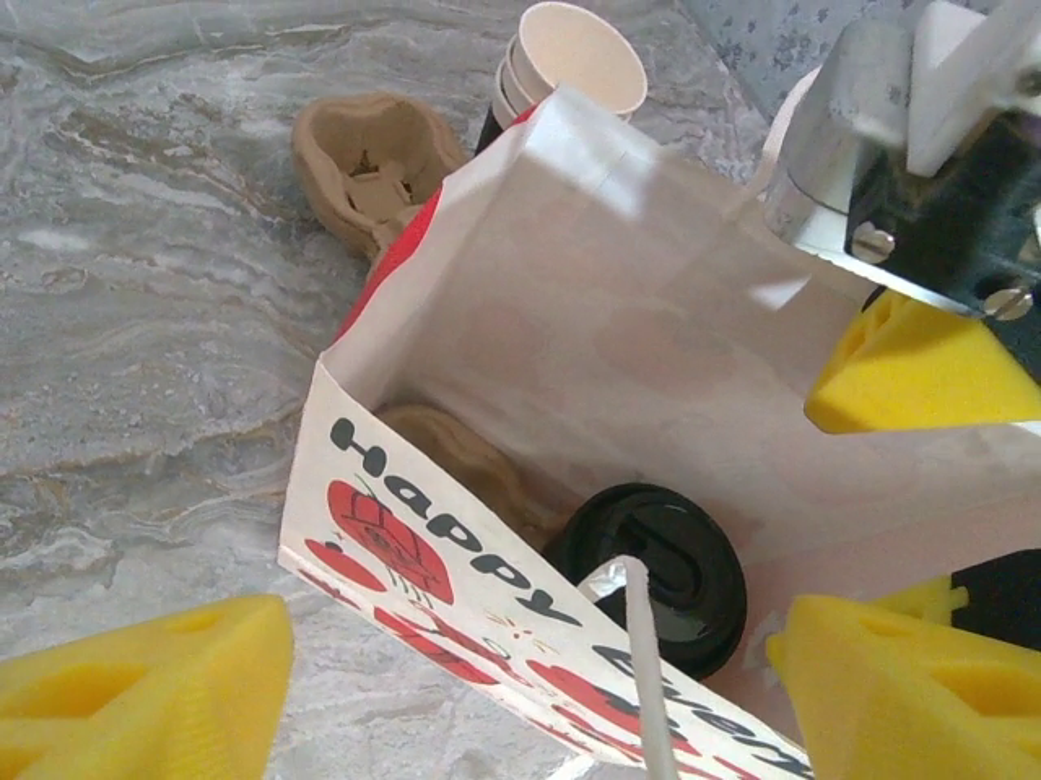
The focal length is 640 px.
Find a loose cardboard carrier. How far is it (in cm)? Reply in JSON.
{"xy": [366, 163], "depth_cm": 43.5}
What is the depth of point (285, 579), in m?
0.340
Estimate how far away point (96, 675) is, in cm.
7.1
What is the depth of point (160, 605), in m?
0.314
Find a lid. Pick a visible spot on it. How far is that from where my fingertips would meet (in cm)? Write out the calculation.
Where the fingertips would meet: at (537, 630), depth ≈ 9.3 cm
Lid: at (659, 569), depth ≈ 27.0 cm
Forward = object depth − fingertip depth = 27.0 − 9.3 = 17.7 cm
Right of the fingertips ≈ 5.4 cm
Down from the fingertips ≈ 4.1 cm
Straight-line distance = √(forward² + right² + down²) = √(17.7² + 5.4² + 4.1²) = 19.0 cm
